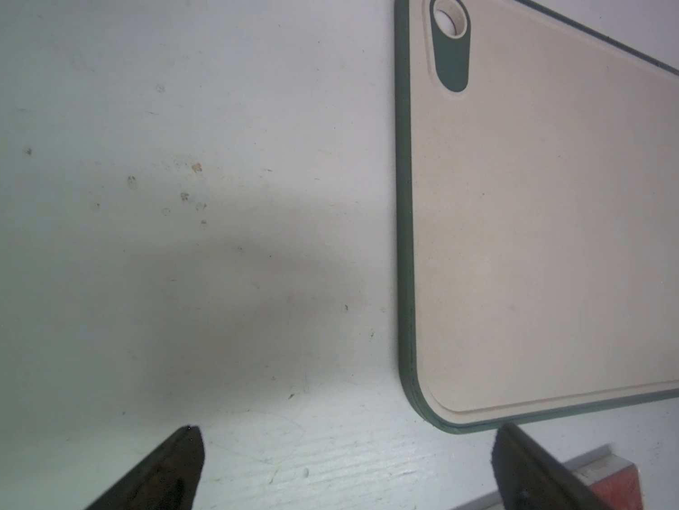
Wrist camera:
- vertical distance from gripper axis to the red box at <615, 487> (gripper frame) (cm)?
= 12.7 down
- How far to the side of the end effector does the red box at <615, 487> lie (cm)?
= 17.8 right
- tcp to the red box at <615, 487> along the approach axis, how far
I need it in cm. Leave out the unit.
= 5.6
